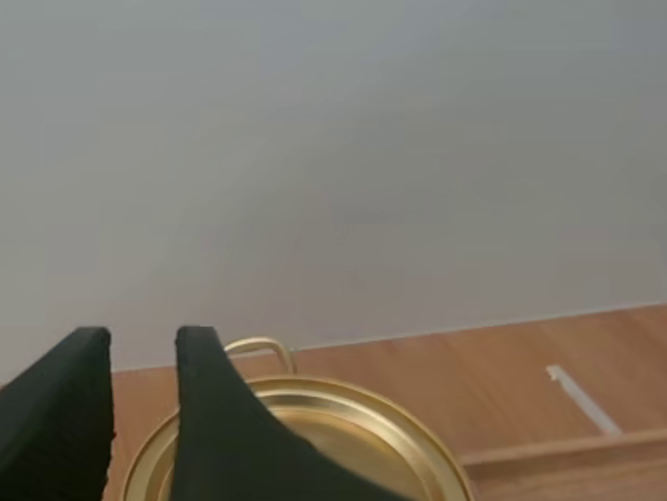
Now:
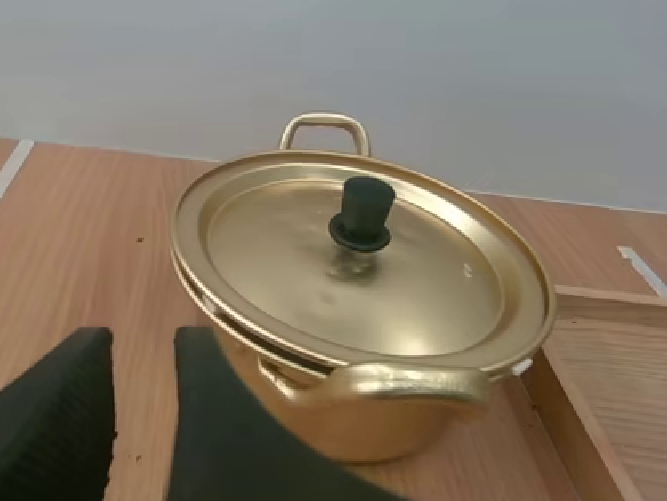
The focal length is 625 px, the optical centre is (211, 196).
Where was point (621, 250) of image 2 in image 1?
[550, 371]
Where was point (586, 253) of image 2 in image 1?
[519, 385]
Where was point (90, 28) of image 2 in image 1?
[16, 278]
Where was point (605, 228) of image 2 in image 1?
[533, 347]
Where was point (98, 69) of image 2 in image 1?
[32, 311]
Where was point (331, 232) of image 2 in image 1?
hidden
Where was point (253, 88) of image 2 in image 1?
[181, 296]
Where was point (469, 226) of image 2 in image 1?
[394, 438]
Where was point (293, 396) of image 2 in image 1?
out of view
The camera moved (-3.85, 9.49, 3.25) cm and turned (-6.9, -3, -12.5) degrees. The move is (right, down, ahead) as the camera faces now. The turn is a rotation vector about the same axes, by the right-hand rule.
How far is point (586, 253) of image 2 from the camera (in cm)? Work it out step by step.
Match in image 1: (519, 385)
Lens distortion: small
Without the rotation = (519, 385) rotated by (6.9, 3, 12.5) degrees = (509, 374)
Shift in y = 374 - 253 = 121 px
Pixels from centre = 374 - 196 = 178 px
Depth = (focal length × move down - pixels from centre × move ahead) / shift = (625 × 9.49 - 178 × 3.25) / 121 = (5931.25 - 578.5) / 121 = 5352.75 / 121 = 44.2 cm
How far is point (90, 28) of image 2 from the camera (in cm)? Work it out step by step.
Match in image 1: (16, 278)
Lens distortion: small
Without the rotation = (16, 278) rotated by (6.9, 3, 12.5) degrees = (47, 163)
Shift in y = 163 - 28 = 135 px
Pixels from centre = 163 - 196 = -33 px
Depth = (focal length × move down - pixels from centre × move ahead) / shift = (625 × 9.49 - (-33) × 3.25) / 135 = (5931.25 - (-107.25)) / 135 = 6038.5 / 135 = 44.7 cm
